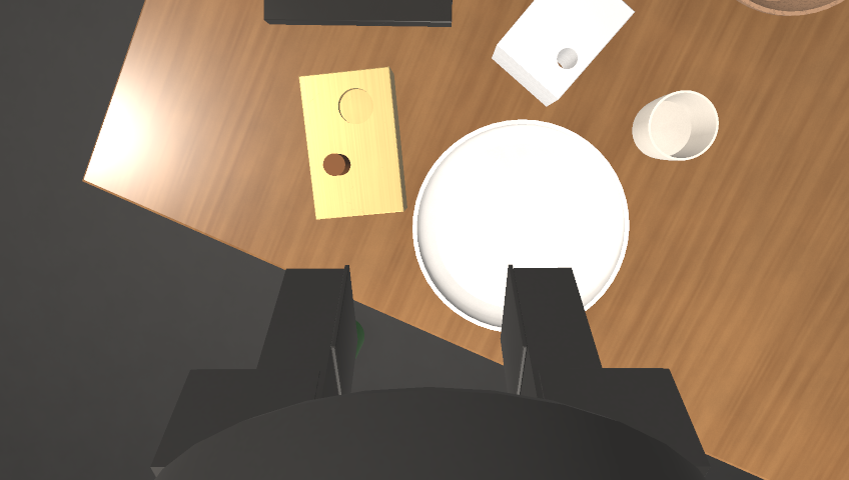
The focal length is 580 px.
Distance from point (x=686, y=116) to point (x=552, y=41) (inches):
4
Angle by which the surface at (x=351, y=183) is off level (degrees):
0
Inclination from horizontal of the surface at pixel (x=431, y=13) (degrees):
0
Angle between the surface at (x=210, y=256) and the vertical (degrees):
90
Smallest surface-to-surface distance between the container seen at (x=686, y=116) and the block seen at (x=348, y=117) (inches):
6
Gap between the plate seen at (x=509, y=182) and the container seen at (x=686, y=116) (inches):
1
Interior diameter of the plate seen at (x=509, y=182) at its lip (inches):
5
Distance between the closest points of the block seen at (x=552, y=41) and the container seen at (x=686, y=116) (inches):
2
